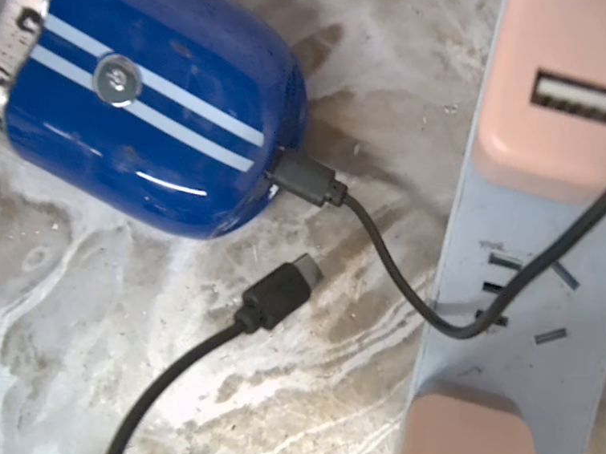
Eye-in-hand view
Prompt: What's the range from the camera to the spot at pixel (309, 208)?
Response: Its depth is about 157 millimetres.

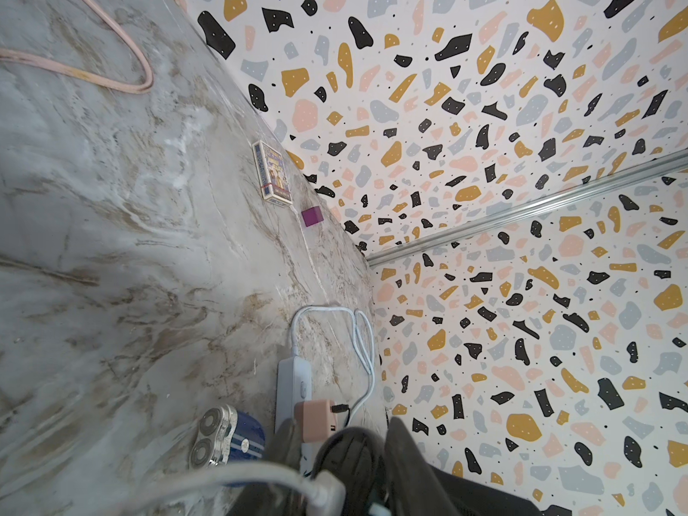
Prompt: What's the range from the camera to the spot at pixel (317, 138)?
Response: Its depth is about 598 millimetres.

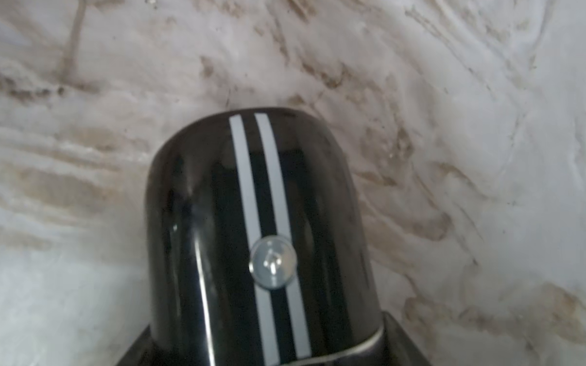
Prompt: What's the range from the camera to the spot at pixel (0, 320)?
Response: Its depth is about 87 millimetres.

